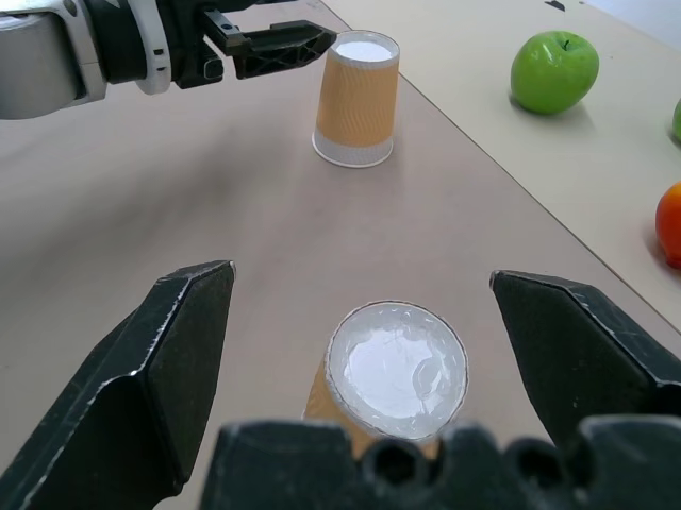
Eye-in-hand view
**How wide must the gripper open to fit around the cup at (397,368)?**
0.050 m

